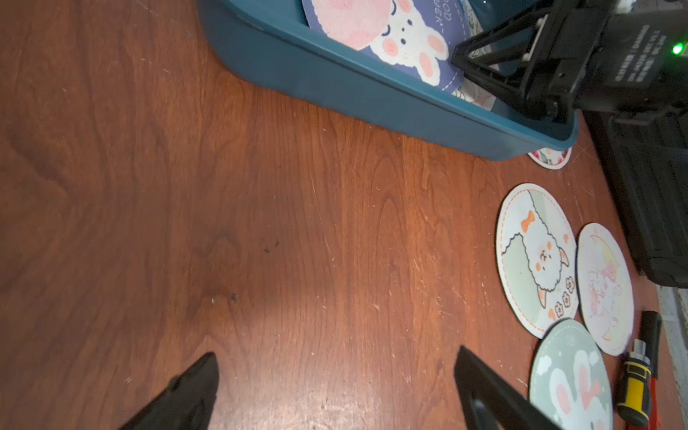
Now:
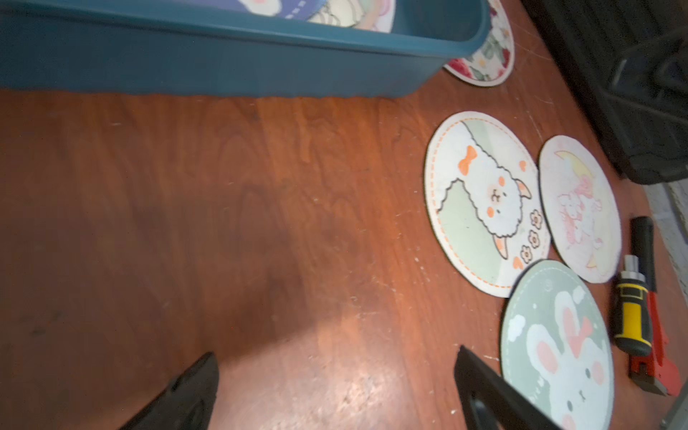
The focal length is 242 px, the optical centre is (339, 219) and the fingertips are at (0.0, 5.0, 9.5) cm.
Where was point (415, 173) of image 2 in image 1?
[491, 219]
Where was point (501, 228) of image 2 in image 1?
[544, 282]
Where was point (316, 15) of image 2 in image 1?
[454, 91]
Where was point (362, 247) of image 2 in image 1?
[449, 262]
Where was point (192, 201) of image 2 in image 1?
[356, 194]
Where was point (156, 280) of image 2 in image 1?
[330, 240]
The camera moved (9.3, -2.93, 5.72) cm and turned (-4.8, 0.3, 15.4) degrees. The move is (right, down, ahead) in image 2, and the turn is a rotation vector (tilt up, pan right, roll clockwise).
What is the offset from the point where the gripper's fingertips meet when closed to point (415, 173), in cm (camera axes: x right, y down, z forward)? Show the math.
Match in image 1: (491, 219)
Lens distortion: small
Corrected for the turn = (491, 219) rotated by (4.8, -0.3, -15.4) degrees = (483, 158)
Shift in x = 483 - 415 = 68 px
Pixels from centre = 483 - 339 = 144 px
Depth = (focal length * move right - pixels from centre * move ahead) / shift = (242 * 9.3 - 144 * 5.72) / 68 = (2250.6 - 823.68) / 68 = 1426.92 / 68 = 21.0 cm
Right of the camera ≈ 6.6 cm
Down from the camera ≈ -3.8 cm
Offset = (right, down, depth) - fingertips = (6.6, -3.8, 21.0) - (0.0, 5.0, 9.5) = (6.6, -8.8, 11.5) cm
If I closed now, would that point be between the fingertips? no
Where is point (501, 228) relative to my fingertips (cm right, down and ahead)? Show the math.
Match in image 1: (544, 282)
Lens distortion: small
Corrected for the turn = (544, 282) rotated by (4.8, -0.3, -15.4) degrees = (547, 205)
Shift in x = 547 - 501 = 46 px
Pixels from centre = 547 - 339 = 208 px
Depth = (focal length * move right - pixels from centre * move ahead) / shift = (242 * 9.3 - 208 * 5.72) / 46 = (2250.6 - 1189.76) / 46 = 1060.84 / 46 = 23.1 cm
Right of the camera = (x - centre x) * depth / focal length = (501 - 339) * 23.1 / 242 = 15.5 cm
Down from the camera = (y - centre y) * depth / focal length = (228 - 219) * 23.1 / 242 = 0.9 cm
Offset = (right, down, depth) - fingertips = (15.5, 0.9, 23.1) - (0.0, 5.0, 9.5) = (15.5, -4.1, 13.6) cm
If I closed now, would that point be between the fingertips? no
